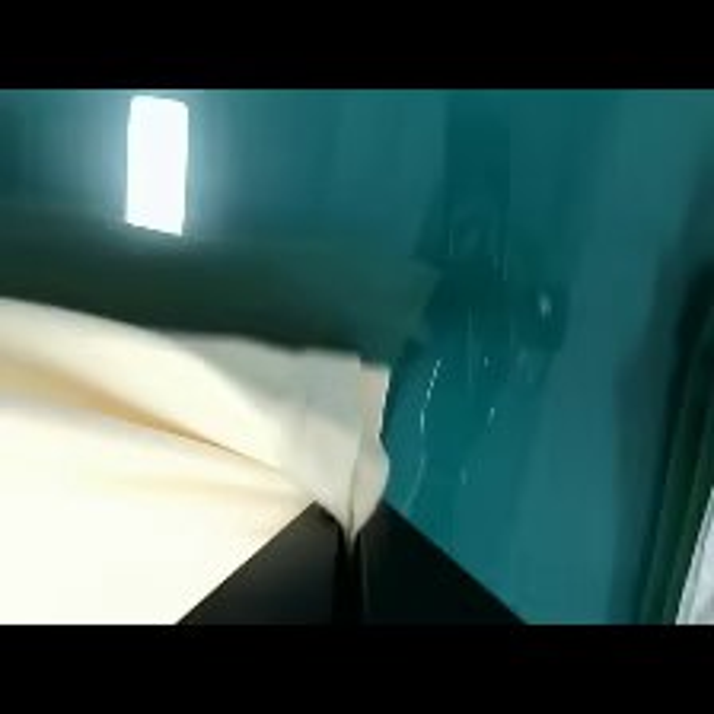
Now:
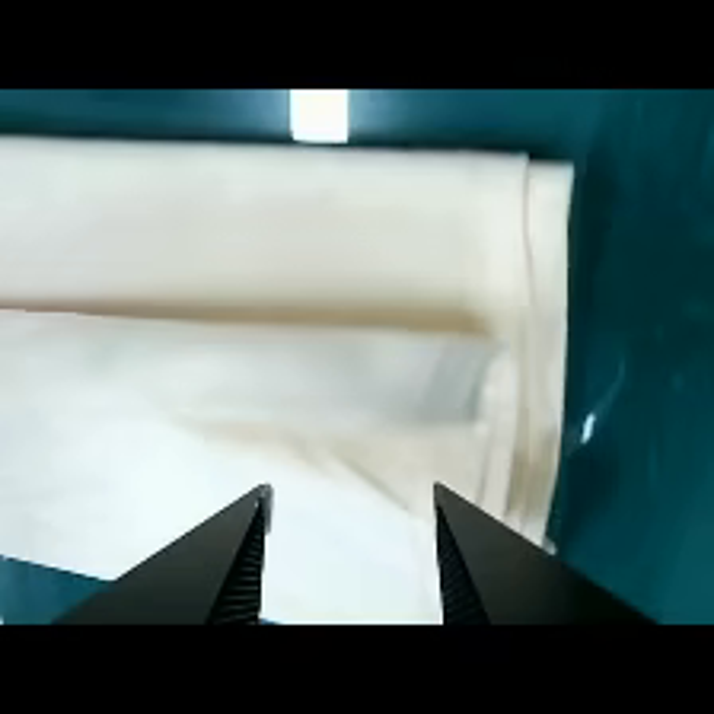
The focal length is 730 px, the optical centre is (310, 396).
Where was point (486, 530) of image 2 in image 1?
on the gripper
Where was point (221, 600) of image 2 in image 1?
on the gripper
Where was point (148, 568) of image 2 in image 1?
on the gripper
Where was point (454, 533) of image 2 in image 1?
on the gripper
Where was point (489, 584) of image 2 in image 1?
on the gripper
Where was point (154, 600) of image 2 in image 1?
on the gripper
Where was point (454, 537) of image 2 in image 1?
on the gripper
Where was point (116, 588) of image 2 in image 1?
on the gripper
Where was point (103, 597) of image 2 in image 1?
on the gripper
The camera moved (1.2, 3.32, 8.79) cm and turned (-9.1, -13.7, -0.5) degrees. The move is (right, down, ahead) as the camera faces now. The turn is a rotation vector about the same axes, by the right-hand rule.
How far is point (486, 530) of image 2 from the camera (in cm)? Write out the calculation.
In image 1: it moves with the camera, so can't triangulate
Depth ≈ 13.8 cm
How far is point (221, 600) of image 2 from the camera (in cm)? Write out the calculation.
In image 1: it moves with the camera, so can't triangulate
Depth ≈ 12.6 cm
